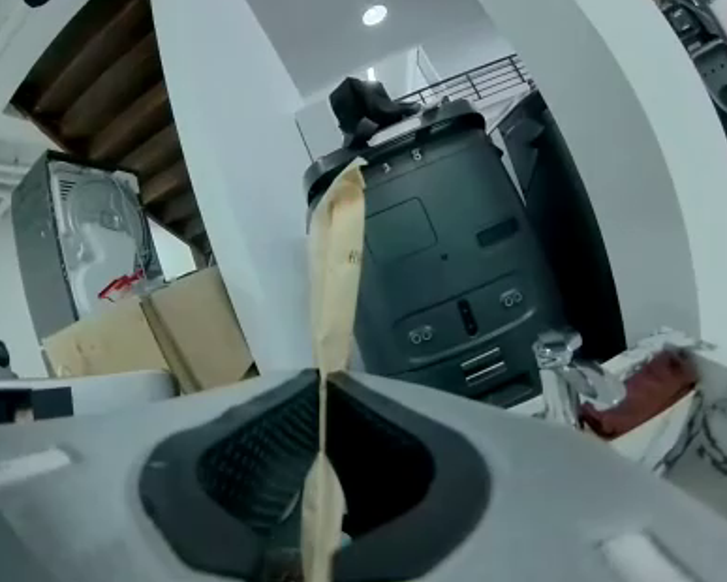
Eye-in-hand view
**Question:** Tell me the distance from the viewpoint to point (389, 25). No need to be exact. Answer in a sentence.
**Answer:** Relative to the camera, point (389, 25) sits at a depth of 166 in.

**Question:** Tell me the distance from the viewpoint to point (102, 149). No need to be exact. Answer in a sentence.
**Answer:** Relative to the camera, point (102, 149) sits at a depth of 52 in.

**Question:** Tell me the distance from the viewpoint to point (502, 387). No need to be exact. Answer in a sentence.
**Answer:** Relative to the camera, point (502, 387) sits at a depth of 28 in.

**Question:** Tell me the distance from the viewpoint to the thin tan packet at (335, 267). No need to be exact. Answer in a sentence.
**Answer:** Relative to the camera, the thin tan packet at (335, 267) sits at a depth of 4 in.

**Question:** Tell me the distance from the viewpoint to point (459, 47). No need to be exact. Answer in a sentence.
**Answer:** Relative to the camera, point (459, 47) sits at a depth of 187 in.

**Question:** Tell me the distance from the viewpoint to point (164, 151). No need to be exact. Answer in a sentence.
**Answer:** Relative to the camera, point (164, 151) sits at a depth of 61 in.

